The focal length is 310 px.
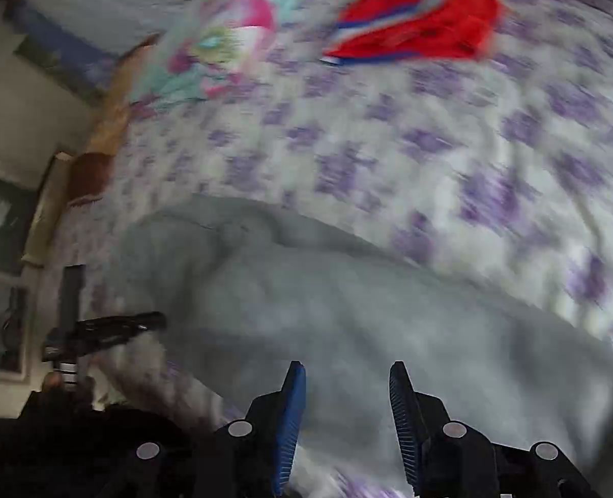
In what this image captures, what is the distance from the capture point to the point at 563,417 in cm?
15.0

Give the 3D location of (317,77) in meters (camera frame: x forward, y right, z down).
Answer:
(0.417, 0.008, -0.257)

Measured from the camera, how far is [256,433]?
74mm

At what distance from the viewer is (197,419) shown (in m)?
0.340

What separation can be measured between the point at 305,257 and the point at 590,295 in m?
0.262

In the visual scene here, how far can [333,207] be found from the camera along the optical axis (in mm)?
326

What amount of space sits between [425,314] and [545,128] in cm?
22.2

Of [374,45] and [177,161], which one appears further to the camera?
[177,161]

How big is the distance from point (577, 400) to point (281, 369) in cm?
27.0

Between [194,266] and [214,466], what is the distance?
360 mm

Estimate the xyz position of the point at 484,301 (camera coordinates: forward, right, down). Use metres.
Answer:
(0.217, 0.140, 0.039)

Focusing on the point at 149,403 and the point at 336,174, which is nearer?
the point at 336,174

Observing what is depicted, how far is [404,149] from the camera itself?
0.983 ft

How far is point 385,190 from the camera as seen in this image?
0.297 meters

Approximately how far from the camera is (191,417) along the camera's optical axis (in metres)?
0.347

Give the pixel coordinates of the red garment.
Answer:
(418, 22)

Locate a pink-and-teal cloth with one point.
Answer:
[235,32]

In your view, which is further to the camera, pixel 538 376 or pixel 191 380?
pixel 191 380

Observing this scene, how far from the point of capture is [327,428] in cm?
24.5
